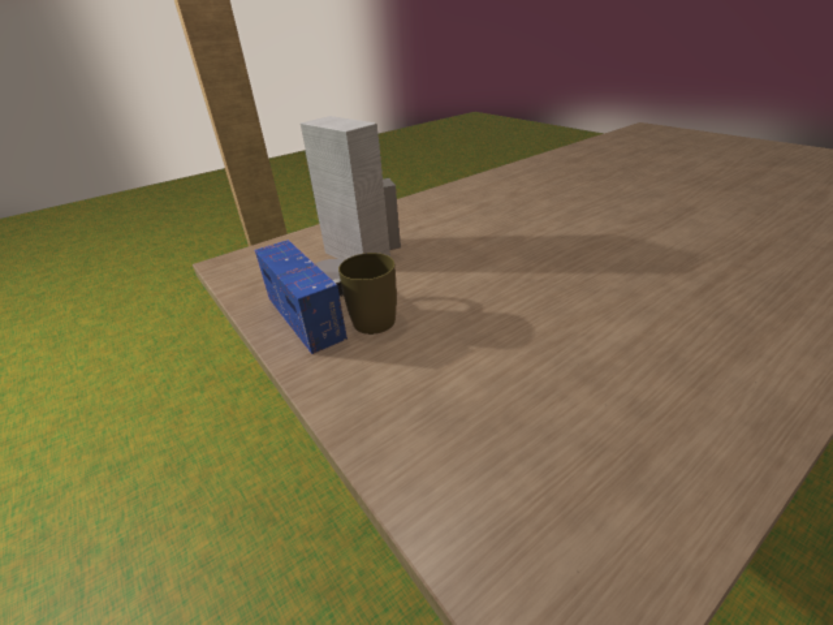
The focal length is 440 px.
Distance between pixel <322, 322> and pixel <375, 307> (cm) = 7.6
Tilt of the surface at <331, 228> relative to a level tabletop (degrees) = 90
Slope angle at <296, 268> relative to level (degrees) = 0
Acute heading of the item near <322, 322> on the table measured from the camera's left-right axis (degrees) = 56
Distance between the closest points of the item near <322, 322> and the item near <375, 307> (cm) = 1.4
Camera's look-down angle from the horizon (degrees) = 35
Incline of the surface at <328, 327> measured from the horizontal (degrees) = 90
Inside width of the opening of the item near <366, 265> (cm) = 7.7
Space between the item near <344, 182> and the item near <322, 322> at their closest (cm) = 11.1
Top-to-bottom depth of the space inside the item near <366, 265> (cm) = 9.6
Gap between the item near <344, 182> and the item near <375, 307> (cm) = 8.7
